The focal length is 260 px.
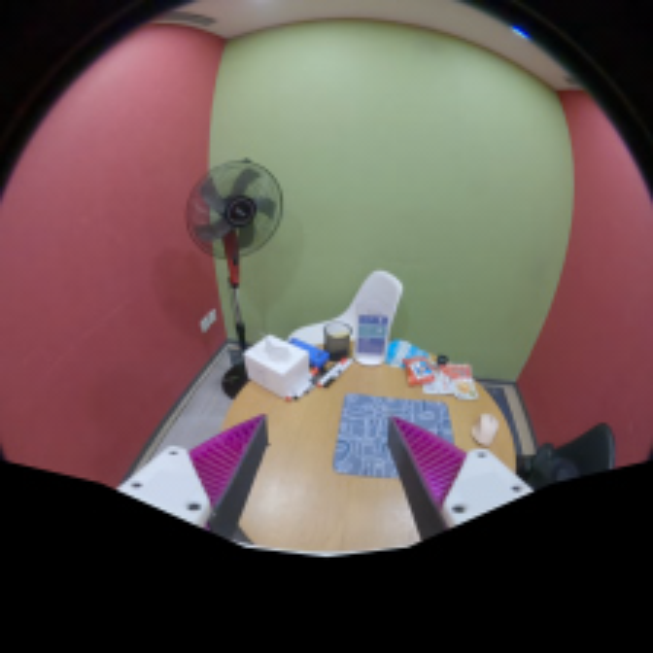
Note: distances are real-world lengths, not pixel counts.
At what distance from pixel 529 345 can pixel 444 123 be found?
161.8 cm

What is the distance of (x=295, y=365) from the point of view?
666 millimetres

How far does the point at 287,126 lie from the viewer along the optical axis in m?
1.082

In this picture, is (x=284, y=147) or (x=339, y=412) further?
(x=284, y=147)

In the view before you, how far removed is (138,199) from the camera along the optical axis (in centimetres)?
82.4

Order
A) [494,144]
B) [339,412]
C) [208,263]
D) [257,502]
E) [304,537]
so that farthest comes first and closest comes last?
1. [208,263]
2. [494,144]
3. [339,412]
4. [257,502]
5. [304,537]

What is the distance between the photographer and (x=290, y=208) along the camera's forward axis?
4.433 ft

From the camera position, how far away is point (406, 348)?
0.887m

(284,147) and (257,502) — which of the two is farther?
(284,147)

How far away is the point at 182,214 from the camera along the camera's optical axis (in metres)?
1.173

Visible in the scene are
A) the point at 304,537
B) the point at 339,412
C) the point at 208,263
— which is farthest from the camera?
the point at 208,263

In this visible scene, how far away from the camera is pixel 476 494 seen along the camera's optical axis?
64 mm

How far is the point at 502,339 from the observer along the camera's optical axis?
1496 mm

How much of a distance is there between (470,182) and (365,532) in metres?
1.547

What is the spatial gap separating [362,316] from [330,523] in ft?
1.823

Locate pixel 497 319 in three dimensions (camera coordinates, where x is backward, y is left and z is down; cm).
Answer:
(-143.3, -113.8, -4.3)

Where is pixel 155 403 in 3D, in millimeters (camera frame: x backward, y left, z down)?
(-1190, 999, 456)

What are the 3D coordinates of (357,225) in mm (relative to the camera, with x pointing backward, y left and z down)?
(-1342, -168, -556)

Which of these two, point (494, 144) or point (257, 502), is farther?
point (494, 144)

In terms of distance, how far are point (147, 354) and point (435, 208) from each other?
1747mm

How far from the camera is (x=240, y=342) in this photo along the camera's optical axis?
4.734 feet

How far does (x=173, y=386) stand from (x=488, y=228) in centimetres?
211.3

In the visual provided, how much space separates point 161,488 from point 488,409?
816 millimetres
